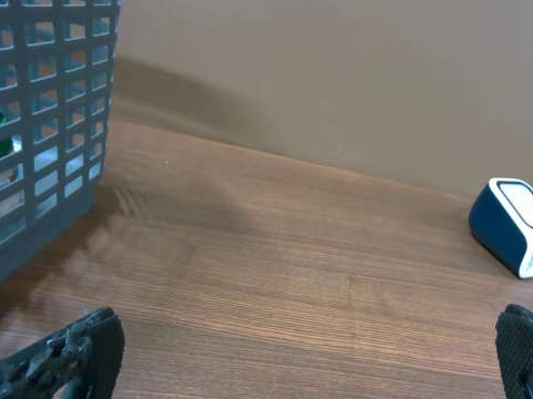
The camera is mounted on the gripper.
**Side of the green lid with respect to the end effector: left or right?**
Confirmed: left.

**remaining gripper advance to the green lid, in metres?**
The green lid is 0.155 m ahead.

